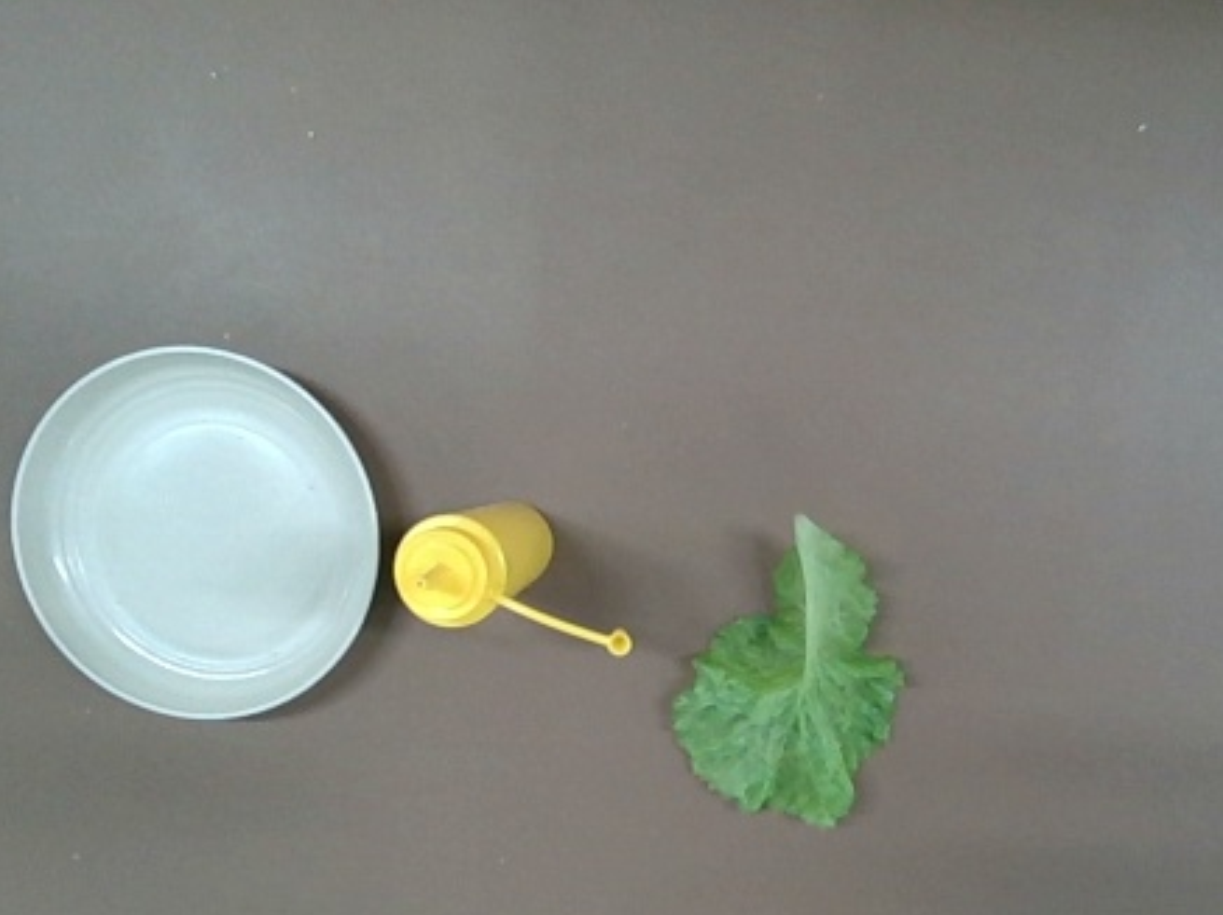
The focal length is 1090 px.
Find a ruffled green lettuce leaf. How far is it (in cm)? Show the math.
Position in the image: (790, 681)
Endpoints: (730, 799), (873, 584)
Size in the image = sqrt((873 - 730)**2 + (799 - 584)**2) = 258 px
True size ~ 14.2 cm
Depth = focal length * true size / size in the image = 1090 * 14.2 / 258 = 60.0 cm
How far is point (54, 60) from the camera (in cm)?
56.2
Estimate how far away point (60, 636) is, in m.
0.581
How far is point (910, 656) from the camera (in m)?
0.596
